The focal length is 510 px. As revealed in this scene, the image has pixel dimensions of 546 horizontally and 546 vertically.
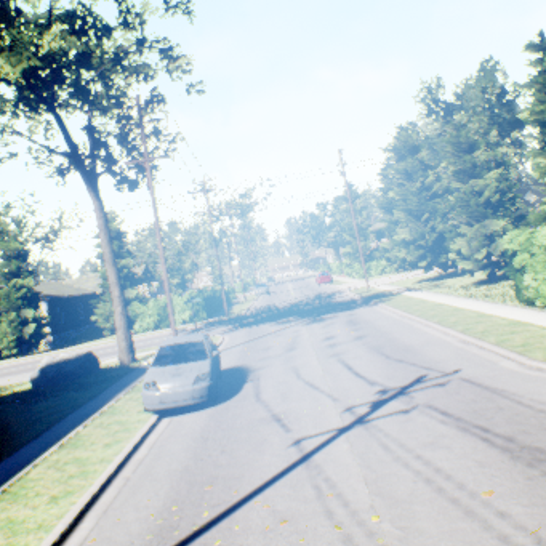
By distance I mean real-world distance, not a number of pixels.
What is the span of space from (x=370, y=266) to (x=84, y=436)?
5201 centimetres

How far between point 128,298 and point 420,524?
4127 centimetres

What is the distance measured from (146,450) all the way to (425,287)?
26.9 metres

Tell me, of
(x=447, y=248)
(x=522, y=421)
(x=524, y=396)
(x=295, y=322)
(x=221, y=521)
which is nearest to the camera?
(x=221, y=521)

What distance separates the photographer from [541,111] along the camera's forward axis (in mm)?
23759

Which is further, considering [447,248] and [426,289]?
[447,248]

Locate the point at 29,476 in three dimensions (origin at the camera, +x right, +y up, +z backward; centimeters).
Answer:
(-480, -391, -1119)

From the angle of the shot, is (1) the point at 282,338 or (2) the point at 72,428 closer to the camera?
(2) the point at 72,428

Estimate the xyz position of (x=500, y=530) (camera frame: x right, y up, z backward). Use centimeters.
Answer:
(243, -268, -587)

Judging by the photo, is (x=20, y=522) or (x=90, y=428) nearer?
(x=20, y=522)

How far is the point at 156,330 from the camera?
4390 cm

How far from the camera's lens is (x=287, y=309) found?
39.3m

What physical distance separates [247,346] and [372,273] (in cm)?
4063

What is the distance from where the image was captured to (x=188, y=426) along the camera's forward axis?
1279 centimetres

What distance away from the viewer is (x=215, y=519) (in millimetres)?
7700

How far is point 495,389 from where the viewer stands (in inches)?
413

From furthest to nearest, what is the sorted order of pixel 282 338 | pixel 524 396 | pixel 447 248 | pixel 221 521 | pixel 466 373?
pixel 447 248, pixel 282 338, pixel 466 373, pixel 524 396, pixel 221 521

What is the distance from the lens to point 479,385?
11085 mm

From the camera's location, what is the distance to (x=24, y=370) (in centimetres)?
3367

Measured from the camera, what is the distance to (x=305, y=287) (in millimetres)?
69260

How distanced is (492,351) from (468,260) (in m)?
16.9

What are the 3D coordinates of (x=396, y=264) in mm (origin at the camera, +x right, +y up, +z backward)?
(14234, 1234, -58859)

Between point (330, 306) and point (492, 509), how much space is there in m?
28.8
